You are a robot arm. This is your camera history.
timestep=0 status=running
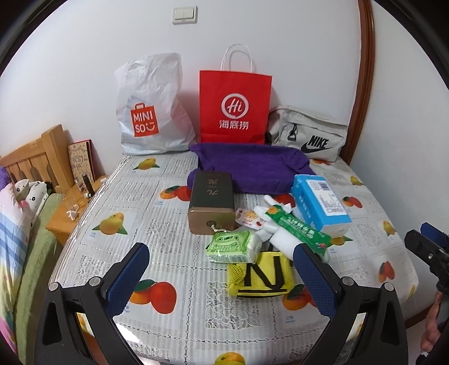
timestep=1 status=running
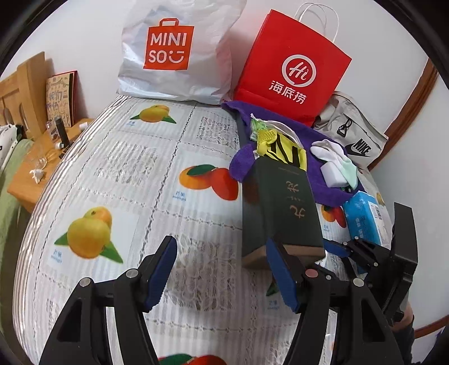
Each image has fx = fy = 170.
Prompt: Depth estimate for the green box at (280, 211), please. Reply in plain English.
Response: The range from the camera to the green box at (280, 211) is 6 inches.

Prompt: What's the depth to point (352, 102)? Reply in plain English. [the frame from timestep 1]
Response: Point (352, 102) appears at a camera distance of 13 inches.

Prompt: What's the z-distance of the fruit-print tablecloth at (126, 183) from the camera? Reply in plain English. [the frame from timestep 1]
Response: The camera is separated from the fruit-print tablecloth at (126, 183) by 8 inches.

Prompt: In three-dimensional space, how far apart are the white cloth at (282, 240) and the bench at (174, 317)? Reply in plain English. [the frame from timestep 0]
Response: Taking depth into account, the white cloth at (282, 240) and the bench at (174, 317) are 8 inches apart.

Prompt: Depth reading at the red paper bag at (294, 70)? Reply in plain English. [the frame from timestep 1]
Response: The red paper bag at (294, 70) sits 11 inches from the camera.

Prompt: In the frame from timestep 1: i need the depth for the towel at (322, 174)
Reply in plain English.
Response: The towel at (322, 174) appears at a camera distance of 13 inches.

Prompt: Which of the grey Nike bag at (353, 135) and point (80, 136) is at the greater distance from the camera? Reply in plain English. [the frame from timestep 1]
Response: Of the grey Nike bag at (353, 135) and point (80, 136), the one sitting further away is the grey Nike bag at (353, 135).

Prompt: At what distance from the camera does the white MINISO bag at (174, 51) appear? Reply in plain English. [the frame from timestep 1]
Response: Seen from the camera, the white MINISO bag at (174, 51) lies at a depth of 8 inches.

